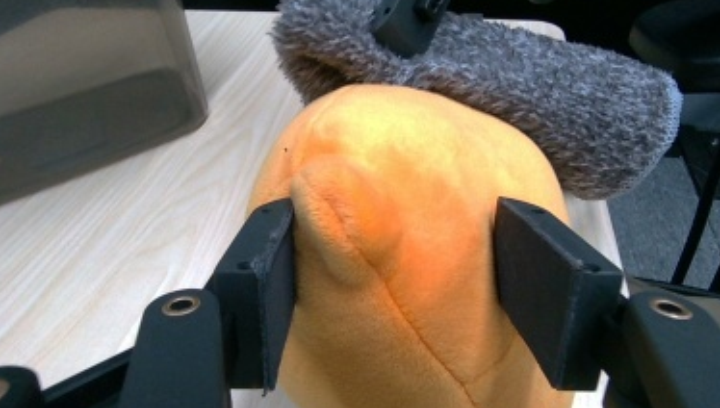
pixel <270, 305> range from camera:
71 millimetres
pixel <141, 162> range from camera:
289 millimetres
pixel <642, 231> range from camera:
1061 millimetres
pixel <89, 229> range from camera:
247 millimetres
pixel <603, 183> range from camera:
166 millimetres
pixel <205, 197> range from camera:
261 millimetres
